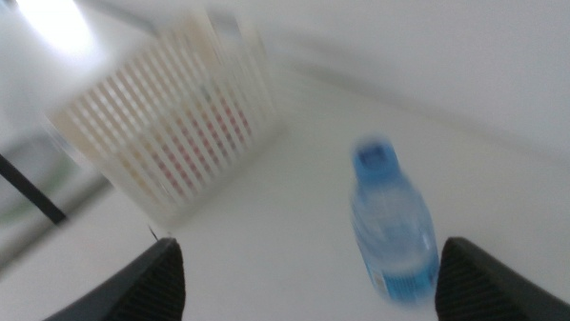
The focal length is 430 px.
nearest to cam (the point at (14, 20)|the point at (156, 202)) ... the point at (156, 202)
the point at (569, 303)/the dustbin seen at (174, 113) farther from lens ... the dustbin seen at (174, 113)
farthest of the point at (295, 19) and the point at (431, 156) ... the point at (295, 19)
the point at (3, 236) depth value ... 66.0 centimetres
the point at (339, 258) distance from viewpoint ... 47.2 centimetres
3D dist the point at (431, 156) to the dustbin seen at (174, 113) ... 31.5 centimetres
